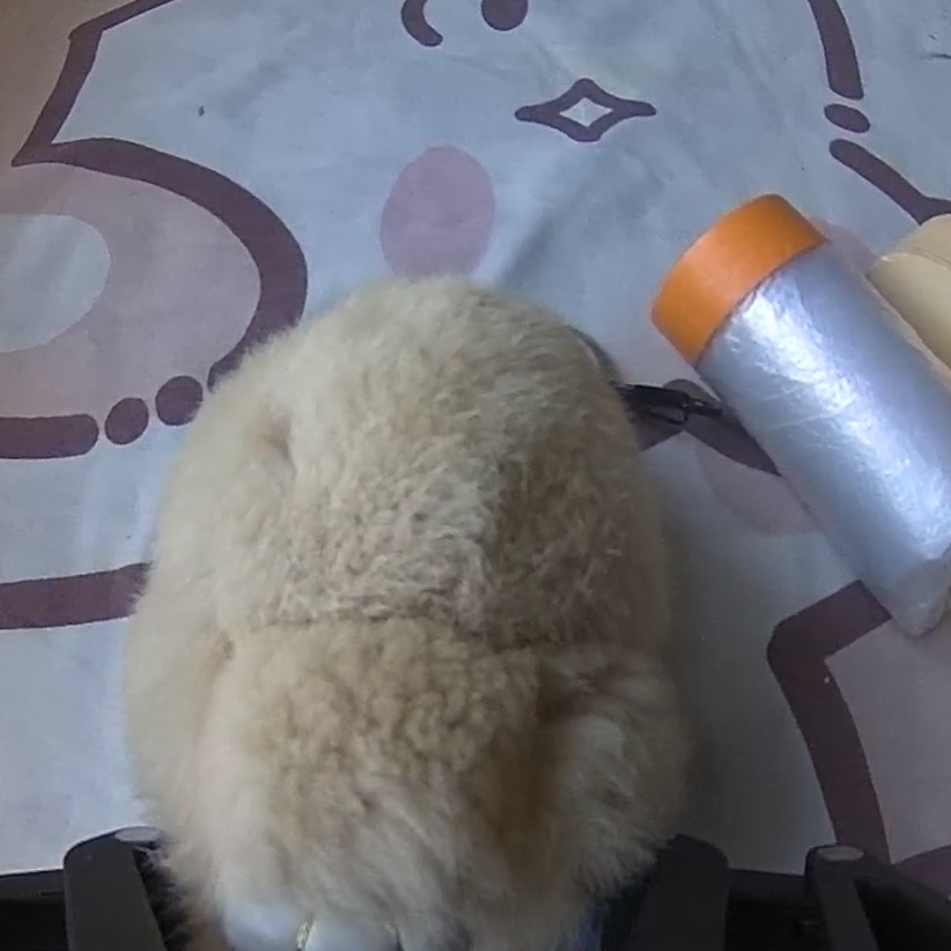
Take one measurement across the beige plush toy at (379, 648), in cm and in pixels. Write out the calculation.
True span ≈ 7.0 cm
Endpoints: (126, 675), (666, 618)
Span in the image = √((666 − 126)² + (675 − 618)²) = 543 px
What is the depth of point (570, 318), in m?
0.195
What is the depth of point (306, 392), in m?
0.102
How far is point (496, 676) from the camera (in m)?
0.093
